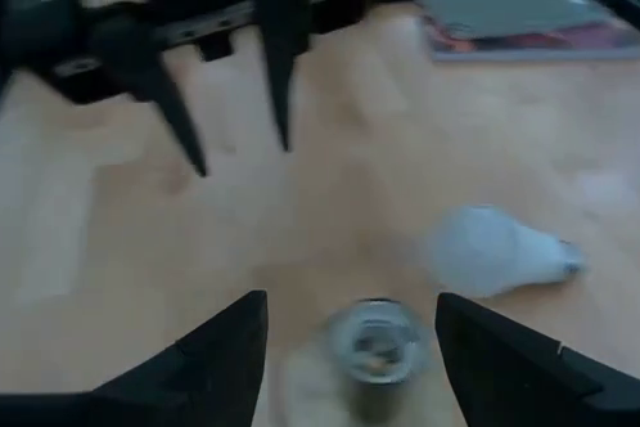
Determine the physical width of the white lightbulb. Answer in inches.
Answer:
1.9 inches or so.
What does the white lightbulb measure lengthwise (inches)?
Answer:
About 3.1 inches.
